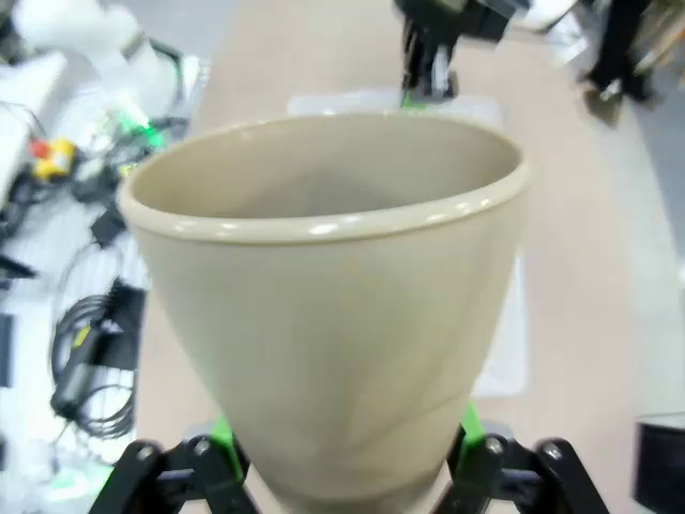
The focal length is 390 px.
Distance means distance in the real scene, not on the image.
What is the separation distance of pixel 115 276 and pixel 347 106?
0.432 m

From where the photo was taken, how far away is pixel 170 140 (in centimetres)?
63.8

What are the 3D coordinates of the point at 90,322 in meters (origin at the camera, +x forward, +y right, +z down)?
(0.515, -0.404, 0.086)

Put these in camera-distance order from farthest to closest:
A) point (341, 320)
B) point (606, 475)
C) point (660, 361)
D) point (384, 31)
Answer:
1. point (660, 361)
2. point (384, 31)
3. point (606, 475)
4. point (341, 320)

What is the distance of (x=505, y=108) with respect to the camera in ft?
1.581

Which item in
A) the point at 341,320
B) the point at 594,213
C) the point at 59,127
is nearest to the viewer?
the point at 341,320

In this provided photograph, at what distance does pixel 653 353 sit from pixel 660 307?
0.199 metres

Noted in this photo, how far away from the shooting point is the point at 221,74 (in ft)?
1.711

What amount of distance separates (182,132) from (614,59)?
67.85 inches

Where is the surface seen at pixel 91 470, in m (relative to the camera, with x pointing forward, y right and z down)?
(0.472, -0.416, 0.329)

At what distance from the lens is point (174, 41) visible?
1.753 m

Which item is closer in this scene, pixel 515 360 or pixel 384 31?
pixel 515 360

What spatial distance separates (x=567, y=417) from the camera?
35.6cm

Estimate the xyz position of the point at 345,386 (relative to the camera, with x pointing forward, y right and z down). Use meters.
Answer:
(0.066, 0.000, 0.021)

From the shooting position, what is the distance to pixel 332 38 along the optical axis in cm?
53.5

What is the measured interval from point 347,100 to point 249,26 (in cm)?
26.4

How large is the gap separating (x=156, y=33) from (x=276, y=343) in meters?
2.489

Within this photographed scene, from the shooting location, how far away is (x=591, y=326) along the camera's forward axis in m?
0.385

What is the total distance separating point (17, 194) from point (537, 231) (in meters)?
0.965

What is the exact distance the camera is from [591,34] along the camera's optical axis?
1.661 metres

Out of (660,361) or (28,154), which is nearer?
(28,154)

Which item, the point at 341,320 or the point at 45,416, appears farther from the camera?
the point at 45,416

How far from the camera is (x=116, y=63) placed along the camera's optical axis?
1.667 ft
